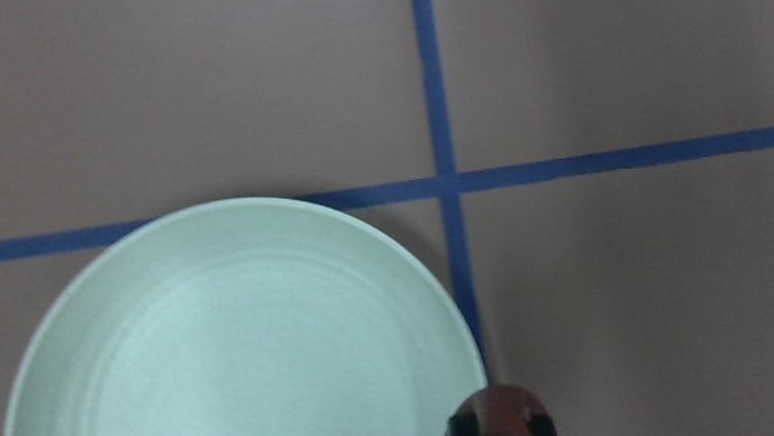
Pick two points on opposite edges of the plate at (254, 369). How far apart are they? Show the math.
Actual span ≈ 20.0 cm
Opposite edges: (17, 380), (484, 380)
Apparent span = 484 - 17 = 467 px
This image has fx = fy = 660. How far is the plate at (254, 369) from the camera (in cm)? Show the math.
Distance = focal length × actual span / apparent span = 660 × 20.0 / 467 = 28.3 cm
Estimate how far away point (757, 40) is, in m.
0.322
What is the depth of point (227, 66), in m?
0.313
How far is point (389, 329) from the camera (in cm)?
30.0
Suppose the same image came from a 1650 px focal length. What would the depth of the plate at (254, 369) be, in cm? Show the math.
Distance = focal length × actual span / apparent span = 1650 × 20.0 / 467 = 70.7 cm
